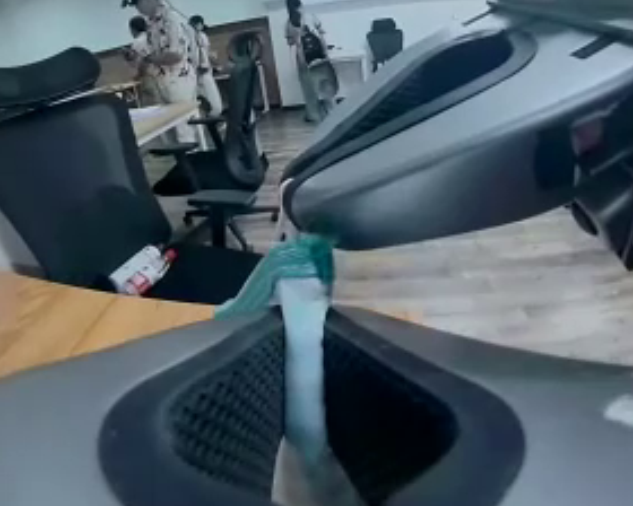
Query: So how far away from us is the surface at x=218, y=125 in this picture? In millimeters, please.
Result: About 1926 millimeters.
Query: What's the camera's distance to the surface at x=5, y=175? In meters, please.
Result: Somewhere near 0.667 meters.
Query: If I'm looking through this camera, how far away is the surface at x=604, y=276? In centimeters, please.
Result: 136.3 centimeters or so.
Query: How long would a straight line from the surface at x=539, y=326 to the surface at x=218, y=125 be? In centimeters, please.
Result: That's roughly 194.7 centimeters.
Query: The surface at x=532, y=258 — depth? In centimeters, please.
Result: Roughly 156.6 centimeters.
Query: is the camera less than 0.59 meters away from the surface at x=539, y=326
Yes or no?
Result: no
